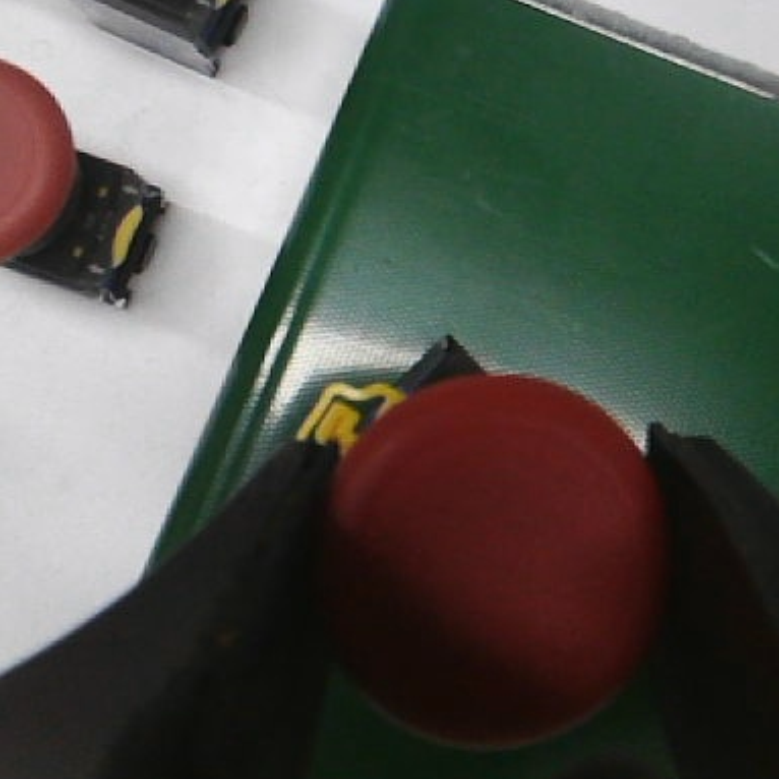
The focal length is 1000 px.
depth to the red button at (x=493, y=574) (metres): 0.10
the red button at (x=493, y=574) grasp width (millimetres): 36
